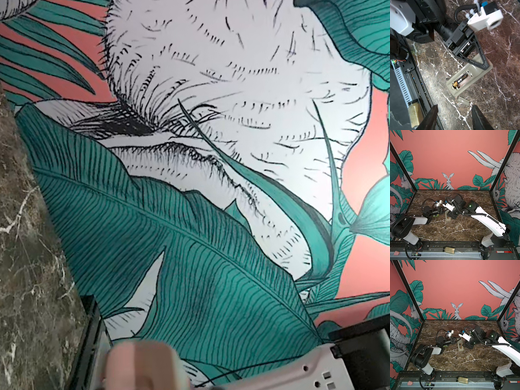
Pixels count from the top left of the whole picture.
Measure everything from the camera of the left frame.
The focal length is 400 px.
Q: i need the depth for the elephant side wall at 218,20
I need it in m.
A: Somewhere near 0.685 m.
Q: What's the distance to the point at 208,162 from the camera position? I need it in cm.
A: Maybe 73.6 cm.
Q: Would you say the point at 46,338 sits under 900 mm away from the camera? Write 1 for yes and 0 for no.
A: 1
